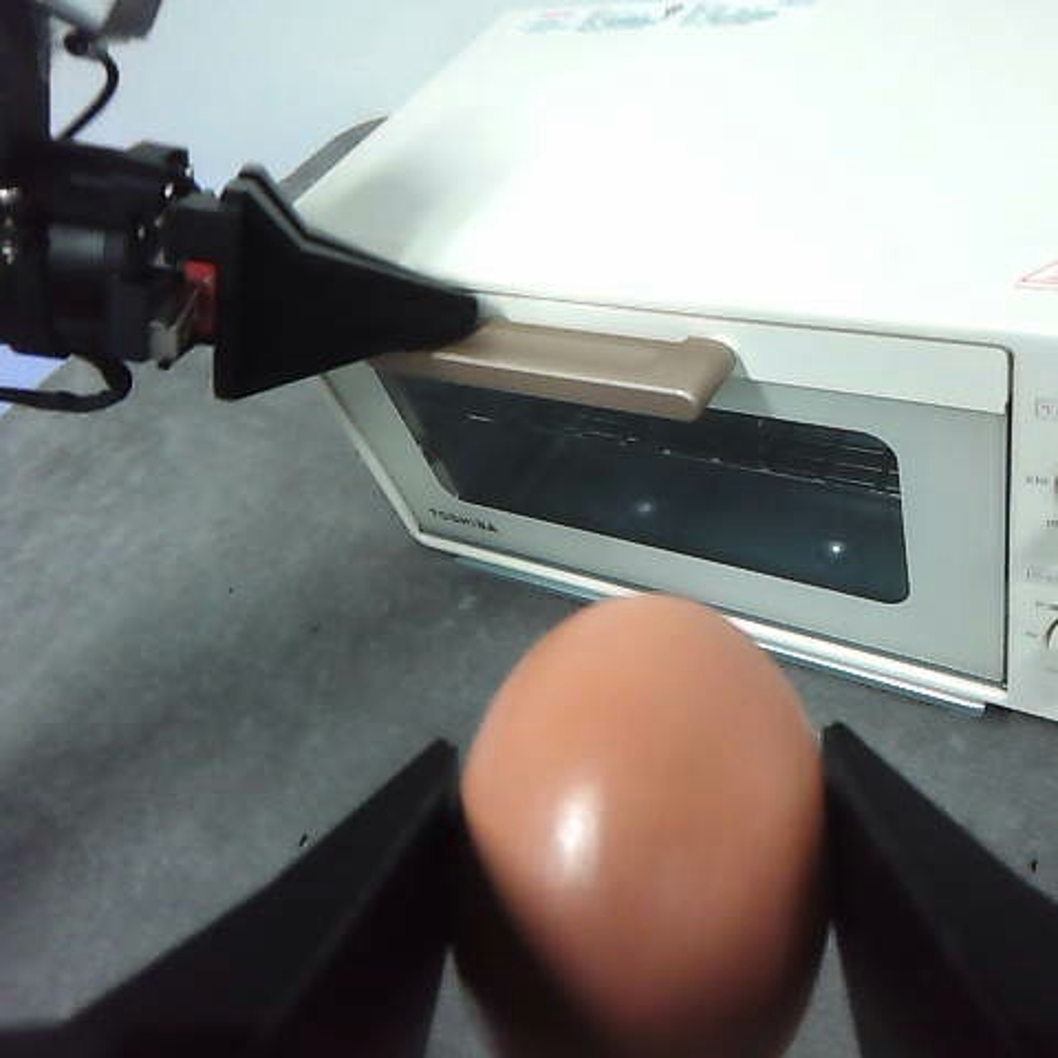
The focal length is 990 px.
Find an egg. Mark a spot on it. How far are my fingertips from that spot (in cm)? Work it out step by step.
Where the fingertips would meet: at (642, 764), depth ≈ 12.3 cm
Egg: at (644, 915), depth ≈ 8.9 cm
Ahead = object depth - fingertip depth = 8.9 - 12.3 = -3.4 cm
Right of the fingertips ≈ 0.0 cm
Down from the fingertips ≈ 0.5 cm
Distance = √(ahead² + right² + down²) = √((-3.4)² + 0.0² + 0.5²) = 3.4 cm
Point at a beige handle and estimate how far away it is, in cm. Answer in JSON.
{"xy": [668, 380], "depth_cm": 29.2}
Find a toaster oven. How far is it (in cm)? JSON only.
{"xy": [893, 342], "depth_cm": 27.1}
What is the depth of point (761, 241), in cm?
30.6
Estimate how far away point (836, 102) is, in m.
0.353
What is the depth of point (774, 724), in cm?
10.3
